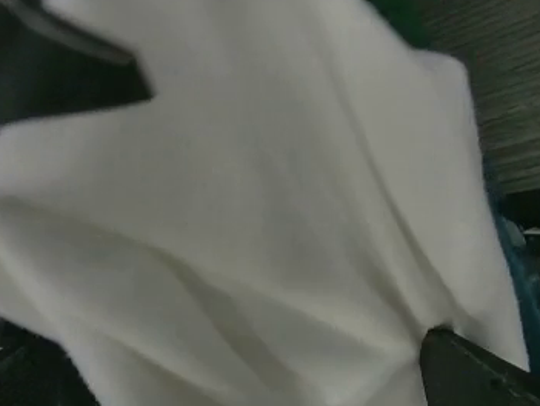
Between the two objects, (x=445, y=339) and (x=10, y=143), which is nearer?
(x=10, y=143)

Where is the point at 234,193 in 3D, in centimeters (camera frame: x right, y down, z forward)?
(-0.7, -0.2, 11.2)

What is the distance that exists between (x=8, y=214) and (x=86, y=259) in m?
0.01

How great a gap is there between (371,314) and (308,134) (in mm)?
40

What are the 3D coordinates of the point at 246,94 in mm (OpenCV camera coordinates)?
(-4, -19, 108)

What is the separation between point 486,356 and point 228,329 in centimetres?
5.0

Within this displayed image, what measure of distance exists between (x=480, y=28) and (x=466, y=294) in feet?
0.32

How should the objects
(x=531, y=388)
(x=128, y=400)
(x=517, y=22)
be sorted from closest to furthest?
1. (x=531, y=388)
2. (x=128, y=400)
3. (x=517, y=22)

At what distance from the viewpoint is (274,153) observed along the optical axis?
0.11 metres

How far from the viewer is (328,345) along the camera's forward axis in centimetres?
12.6

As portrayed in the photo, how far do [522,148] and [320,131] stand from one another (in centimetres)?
12.0

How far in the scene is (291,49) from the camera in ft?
0.35

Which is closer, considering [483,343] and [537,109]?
[483,343]

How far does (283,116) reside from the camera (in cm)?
11.1

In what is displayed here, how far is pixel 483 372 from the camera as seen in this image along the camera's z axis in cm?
10.2

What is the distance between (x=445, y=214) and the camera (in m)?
0.12

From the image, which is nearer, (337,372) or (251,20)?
(251,20)

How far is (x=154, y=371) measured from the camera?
0.12 m

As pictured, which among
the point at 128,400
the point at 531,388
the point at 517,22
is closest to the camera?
the point at 531,388

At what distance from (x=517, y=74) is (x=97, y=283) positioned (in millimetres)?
145

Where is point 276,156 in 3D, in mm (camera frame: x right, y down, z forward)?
(1, -8, 112)

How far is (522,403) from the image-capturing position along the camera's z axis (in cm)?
8.8

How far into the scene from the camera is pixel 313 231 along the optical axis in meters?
0.12
